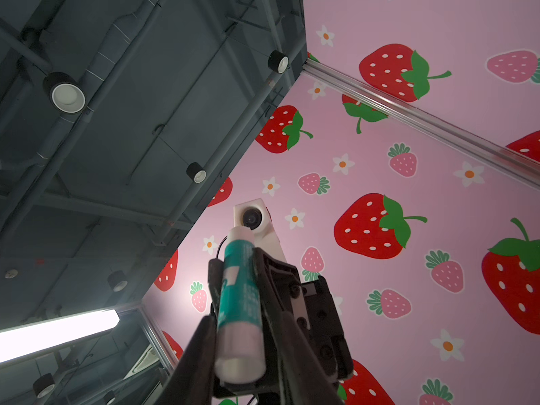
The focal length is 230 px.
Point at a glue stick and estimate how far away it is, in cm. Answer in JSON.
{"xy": [239, 366], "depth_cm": 7.9}
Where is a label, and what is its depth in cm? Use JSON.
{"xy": [239, 294], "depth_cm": 9.7}
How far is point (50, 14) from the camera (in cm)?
169.5
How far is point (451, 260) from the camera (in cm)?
56.4
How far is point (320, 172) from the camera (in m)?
0.729
